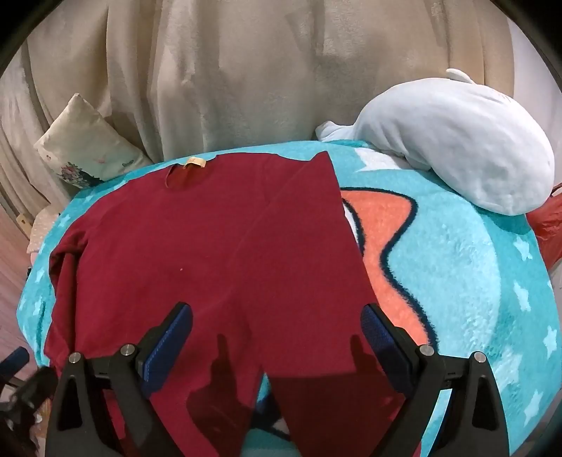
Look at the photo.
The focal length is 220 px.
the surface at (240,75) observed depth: 30.5 centimeters
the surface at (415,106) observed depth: 21.8 centimeters
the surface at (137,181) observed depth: 34.6 centimeters
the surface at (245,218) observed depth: 24.3 centimeters
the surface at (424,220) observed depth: 22.1 centimeters
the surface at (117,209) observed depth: 29.8 centimeters
